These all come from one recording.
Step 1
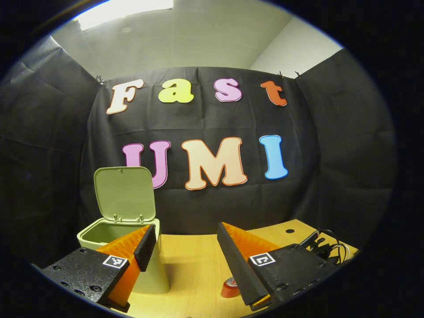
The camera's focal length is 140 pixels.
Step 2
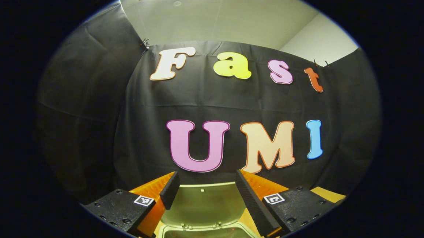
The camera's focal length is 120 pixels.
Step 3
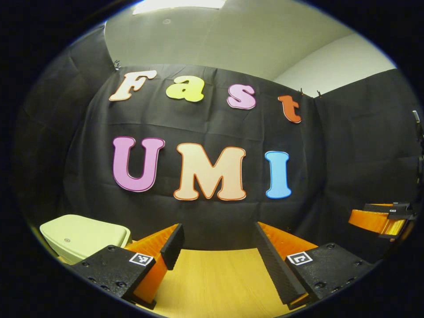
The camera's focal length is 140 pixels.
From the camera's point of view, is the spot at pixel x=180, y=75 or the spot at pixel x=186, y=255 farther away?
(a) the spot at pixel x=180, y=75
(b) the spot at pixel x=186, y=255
a
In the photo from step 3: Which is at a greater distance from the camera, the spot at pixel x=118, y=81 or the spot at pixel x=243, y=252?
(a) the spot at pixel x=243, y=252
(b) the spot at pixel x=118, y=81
b
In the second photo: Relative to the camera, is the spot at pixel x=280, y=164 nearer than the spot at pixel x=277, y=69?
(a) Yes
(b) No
a
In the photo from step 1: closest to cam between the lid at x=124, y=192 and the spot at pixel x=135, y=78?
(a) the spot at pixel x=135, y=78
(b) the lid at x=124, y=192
b
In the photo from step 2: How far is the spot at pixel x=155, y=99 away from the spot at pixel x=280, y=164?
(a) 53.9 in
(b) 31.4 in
b
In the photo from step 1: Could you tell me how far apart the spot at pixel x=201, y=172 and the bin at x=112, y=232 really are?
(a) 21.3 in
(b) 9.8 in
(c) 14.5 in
a
